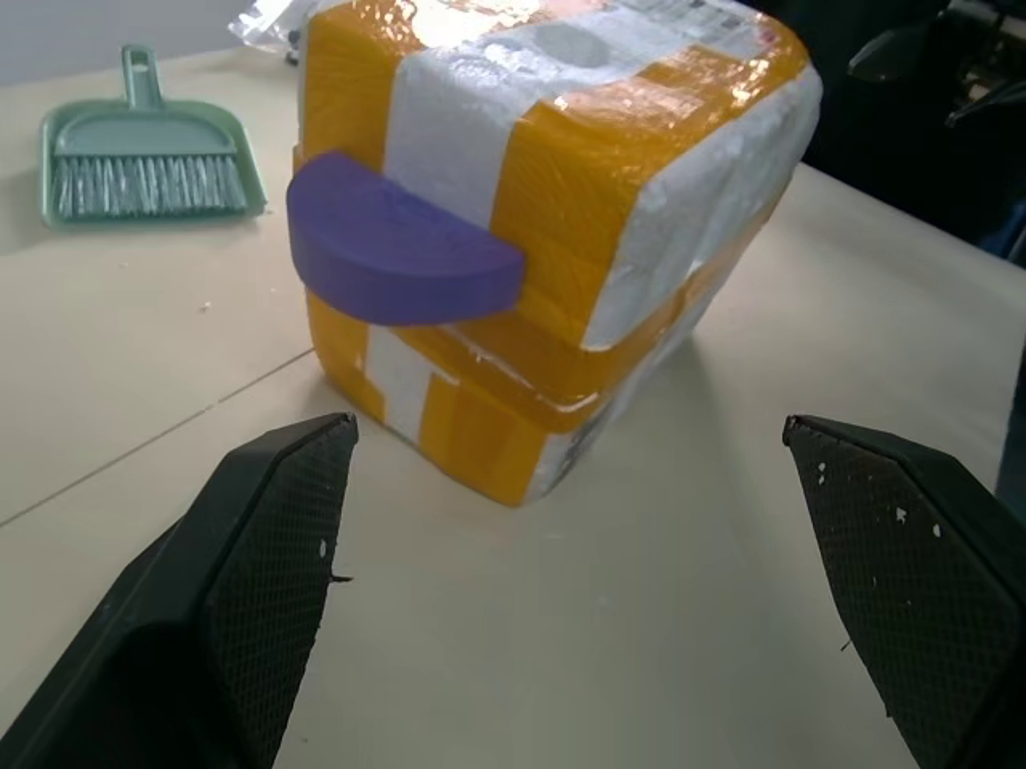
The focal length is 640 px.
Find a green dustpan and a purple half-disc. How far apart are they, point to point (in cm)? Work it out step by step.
Green dustpan: at (137, 161), depth ~ 41.6 cm
Purple half-disc: at (403, 241), depth ~ 20.7 cm
Gap in the image plane ~ 23.8 cm
Depth gap = 41.6 - 20.7 = 20.9 cm
Total distance = sqrt(gap in the image plane**2 + depth gap**2) = sqrt(23.8**2 + 20.9**2) = 31.7 cm
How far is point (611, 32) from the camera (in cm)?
24.5
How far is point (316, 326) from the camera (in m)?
0.320
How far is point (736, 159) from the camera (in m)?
0.219
